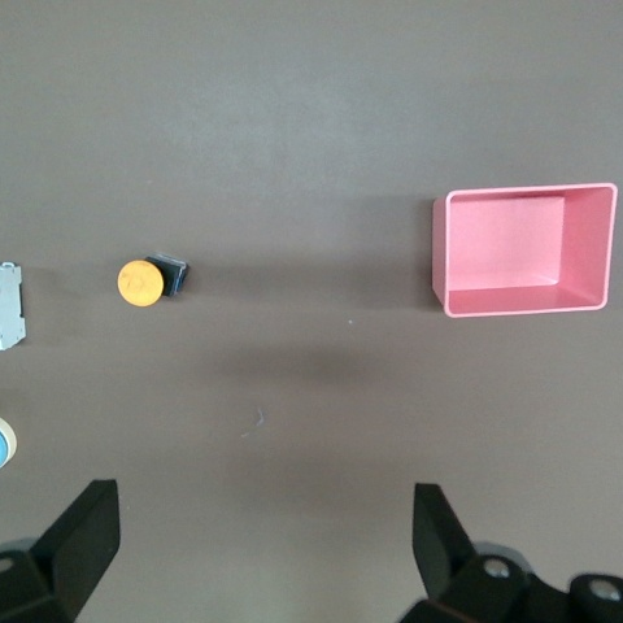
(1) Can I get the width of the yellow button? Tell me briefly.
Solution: Around 3.9 centimetres across.
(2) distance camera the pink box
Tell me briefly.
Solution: Its depth is about 49.5 centimetres.
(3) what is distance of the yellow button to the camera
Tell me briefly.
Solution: About 41.9 centimetres.
